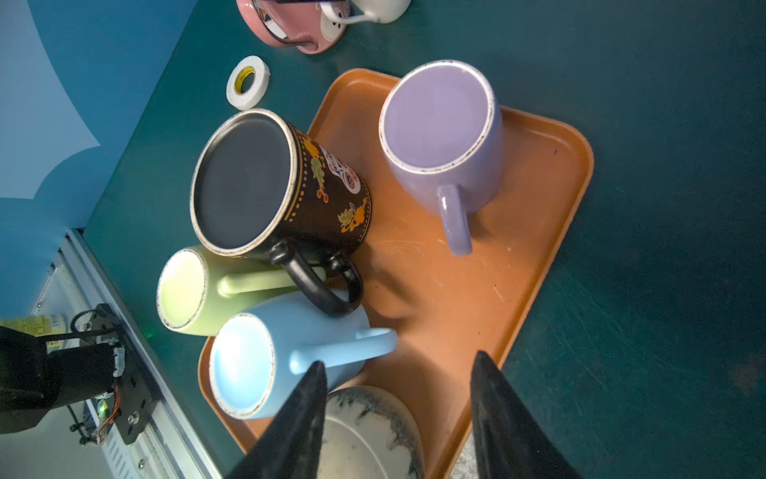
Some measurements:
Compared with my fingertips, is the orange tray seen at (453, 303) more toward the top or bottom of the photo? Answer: The orange tray seen at (453, 303) is nearer the top of the photo than the fingertips.
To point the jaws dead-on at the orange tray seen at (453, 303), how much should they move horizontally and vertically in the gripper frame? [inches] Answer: To center the orange tray seen at (453, 303) on the tool axis, the gripper moves 2.3in to the right and 2.7in down.
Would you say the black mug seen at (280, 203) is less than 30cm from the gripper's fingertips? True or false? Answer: true
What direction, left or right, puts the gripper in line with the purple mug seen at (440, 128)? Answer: Right, judging by the image.
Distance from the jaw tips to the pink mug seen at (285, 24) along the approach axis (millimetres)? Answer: Looks like 278mm.
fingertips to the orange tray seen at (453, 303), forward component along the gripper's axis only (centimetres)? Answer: Approx. 11.3cm.
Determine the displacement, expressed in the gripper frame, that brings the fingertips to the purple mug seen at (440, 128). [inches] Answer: In the gripper frame, the offset from the fingertips to the purple mug seen at (440, 128) is 1.3in to the right, 2.5in up and 4.4in forward.
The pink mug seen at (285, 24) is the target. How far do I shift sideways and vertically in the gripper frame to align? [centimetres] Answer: To line the gripper up with the pink mug seen at (285, 24) in its own frame, it should move 10.7cm to the left and 13.7cm up.
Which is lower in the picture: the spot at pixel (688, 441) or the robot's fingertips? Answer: The spot at pixel (688, 441) is lower in the picture.
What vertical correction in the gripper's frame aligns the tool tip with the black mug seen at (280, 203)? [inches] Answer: The TCP, moving up or down in the gripper's own frame to center on the black mug seen at (280, 203), needs to go 0.8in up.
